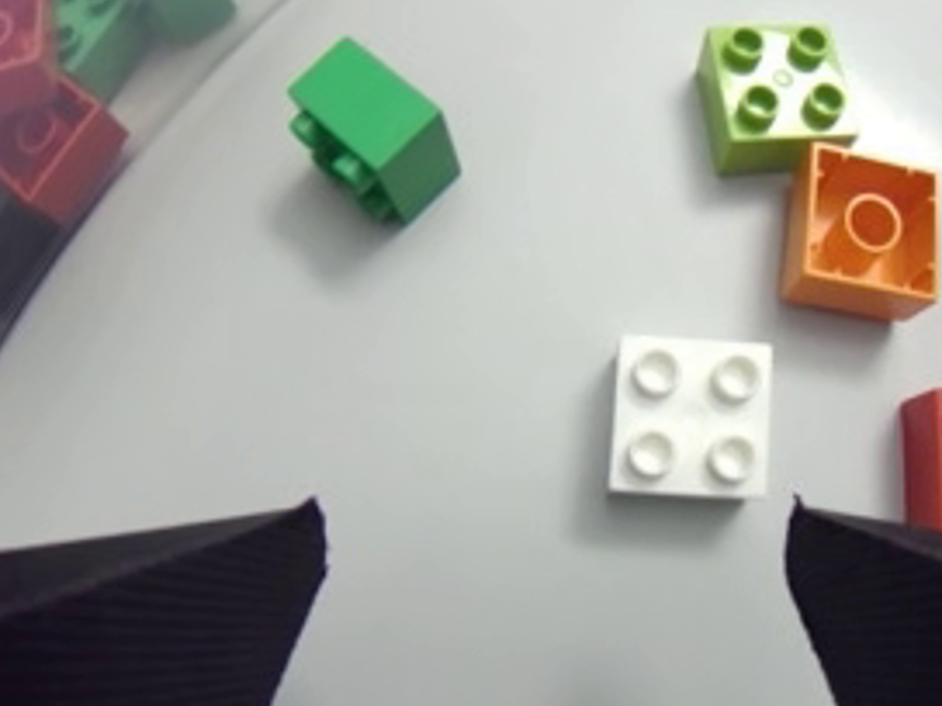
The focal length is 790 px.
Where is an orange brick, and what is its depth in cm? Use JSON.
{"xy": [867, 226], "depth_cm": 16.7}
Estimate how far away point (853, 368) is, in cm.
17.2
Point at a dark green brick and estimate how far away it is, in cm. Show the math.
Pixel: (375, 126)
Opposite edges: (330, 173), (416, 87)
Span in the image = √((416 - 330)² + (173 - 87)²) = 122 px
True span ≈ 2.5 cm
Depth = focal length · true span / span in the image = 790 · 2.5 / 122 = 16.2 cm
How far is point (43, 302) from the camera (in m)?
0.183
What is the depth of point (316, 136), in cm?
16.3
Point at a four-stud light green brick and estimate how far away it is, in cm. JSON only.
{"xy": [777, 95], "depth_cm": 16.6}
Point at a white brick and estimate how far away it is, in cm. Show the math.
Pixel: (694, 417)
Opposite edges: (611, 413), (770, 423)
Span in the image = √((770 - 611)² + (423 - 413)²) = 159 px
True span ≈ 3.2 cm
Depth = focal length · true span / span in the image = 790 · 3.2 / 159 = 15.9 cm
